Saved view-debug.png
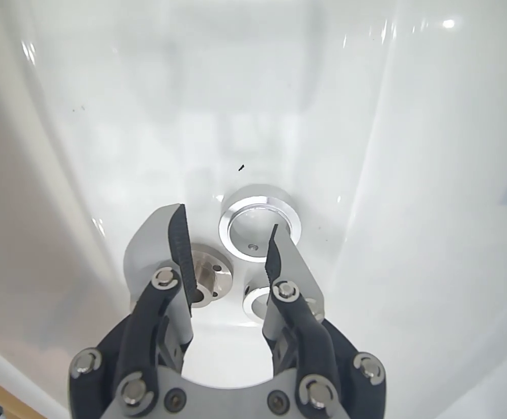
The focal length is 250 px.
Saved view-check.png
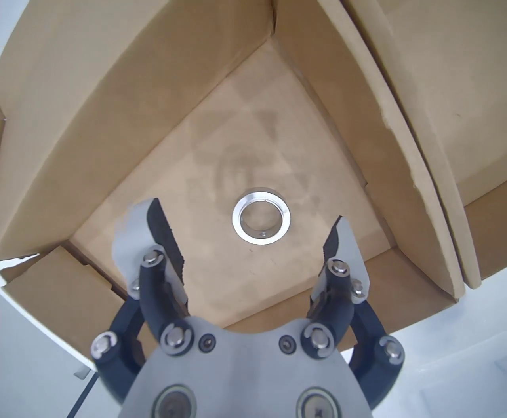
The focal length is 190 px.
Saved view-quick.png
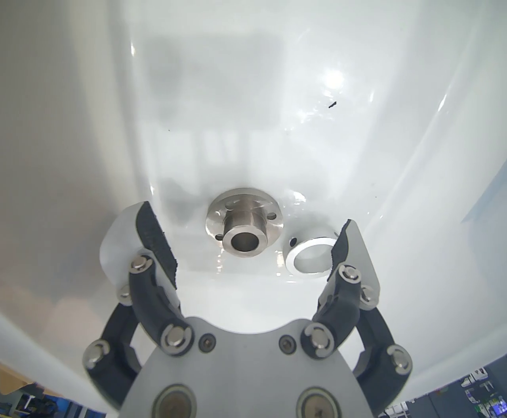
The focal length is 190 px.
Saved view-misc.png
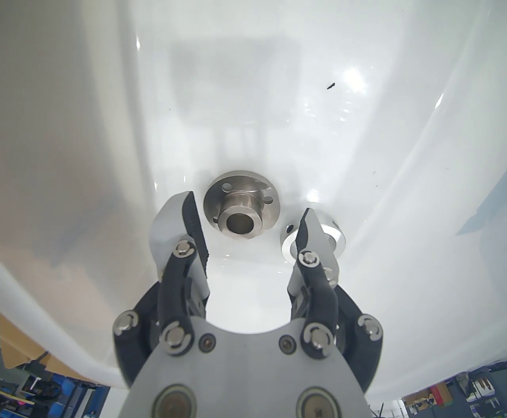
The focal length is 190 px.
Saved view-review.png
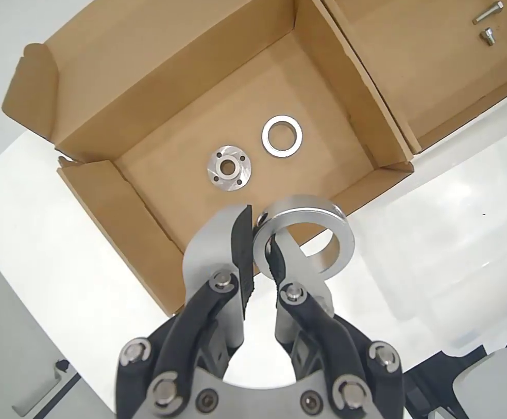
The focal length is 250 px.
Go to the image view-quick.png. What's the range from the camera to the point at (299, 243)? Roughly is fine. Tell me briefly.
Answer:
About 141 millimeters.
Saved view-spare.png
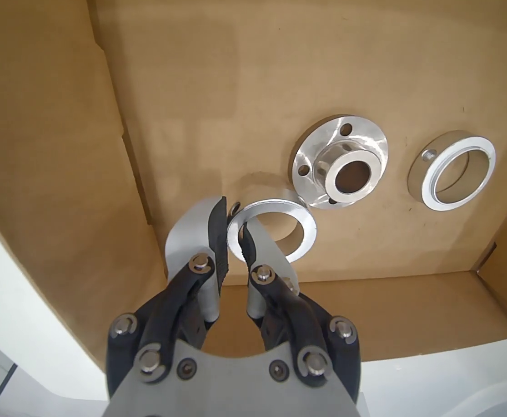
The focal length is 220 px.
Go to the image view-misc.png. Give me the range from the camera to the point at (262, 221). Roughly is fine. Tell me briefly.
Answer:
139 millimeters from the camera.
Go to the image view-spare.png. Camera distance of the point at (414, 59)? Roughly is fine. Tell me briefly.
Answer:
Roughly 114 millimeters.
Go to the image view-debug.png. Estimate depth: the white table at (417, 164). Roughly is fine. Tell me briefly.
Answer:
Roughly 141 millimeters from the viewpoint.
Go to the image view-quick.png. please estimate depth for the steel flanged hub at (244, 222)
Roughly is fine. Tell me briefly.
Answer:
The depth is 118 millimeters.
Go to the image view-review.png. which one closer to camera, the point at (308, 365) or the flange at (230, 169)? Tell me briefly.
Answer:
It looks like the point at (308, 365) is nearer.
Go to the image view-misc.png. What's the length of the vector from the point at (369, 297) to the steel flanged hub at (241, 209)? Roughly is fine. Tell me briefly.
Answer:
My estimate is 204 millimeters.
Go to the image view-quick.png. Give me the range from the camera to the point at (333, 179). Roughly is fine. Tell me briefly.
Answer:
Somewhere near 127 millimeters.
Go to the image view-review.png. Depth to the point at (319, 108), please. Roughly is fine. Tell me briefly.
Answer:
Depth: 317 millimeters.
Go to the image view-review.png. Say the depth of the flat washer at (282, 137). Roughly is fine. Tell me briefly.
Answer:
It's about 320 millimeters away.
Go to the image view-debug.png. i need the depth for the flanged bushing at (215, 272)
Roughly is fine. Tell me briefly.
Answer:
About 172 millimeters.
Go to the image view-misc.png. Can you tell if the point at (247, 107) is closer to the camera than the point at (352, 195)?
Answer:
Yes.
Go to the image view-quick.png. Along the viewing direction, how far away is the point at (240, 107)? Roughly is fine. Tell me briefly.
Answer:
The depth is 100 millimeters.
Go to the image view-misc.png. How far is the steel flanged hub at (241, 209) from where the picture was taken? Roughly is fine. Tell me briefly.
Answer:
Looks like 118 millimeters.
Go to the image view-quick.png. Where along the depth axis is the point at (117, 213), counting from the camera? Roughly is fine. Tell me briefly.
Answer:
Depth: 128 millimeters.
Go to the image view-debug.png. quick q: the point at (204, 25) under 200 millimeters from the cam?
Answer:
Yes.
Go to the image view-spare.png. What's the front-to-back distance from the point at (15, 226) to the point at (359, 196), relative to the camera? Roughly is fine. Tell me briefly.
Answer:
Estimated 57 millimeters.
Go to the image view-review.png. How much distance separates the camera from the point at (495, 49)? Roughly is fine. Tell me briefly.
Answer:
Somewhere near 304 millimeters.
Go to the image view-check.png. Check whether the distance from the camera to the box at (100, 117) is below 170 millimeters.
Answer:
Yes.
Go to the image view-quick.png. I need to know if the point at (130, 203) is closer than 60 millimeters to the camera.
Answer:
No.
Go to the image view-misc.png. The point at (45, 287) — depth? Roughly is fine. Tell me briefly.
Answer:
Maybe 70 millimeters.
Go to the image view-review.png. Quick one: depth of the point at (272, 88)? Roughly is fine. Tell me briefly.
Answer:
About 318 millimeters from the camera.
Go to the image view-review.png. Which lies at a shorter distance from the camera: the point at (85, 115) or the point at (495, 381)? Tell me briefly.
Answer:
That's the point at (85, 115).
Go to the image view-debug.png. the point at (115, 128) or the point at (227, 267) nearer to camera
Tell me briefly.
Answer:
The point at (115, 128) is nearer the lens.
